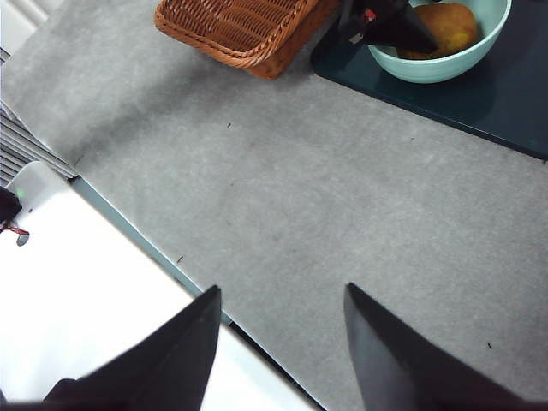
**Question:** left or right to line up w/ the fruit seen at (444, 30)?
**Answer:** Right.

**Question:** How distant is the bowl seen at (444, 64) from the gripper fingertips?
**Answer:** Roughly 26.7cm.

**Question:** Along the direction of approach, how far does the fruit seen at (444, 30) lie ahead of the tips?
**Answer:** Roughly 26.0cm.

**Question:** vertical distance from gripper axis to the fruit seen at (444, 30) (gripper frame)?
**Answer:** Up by 9.1cm.

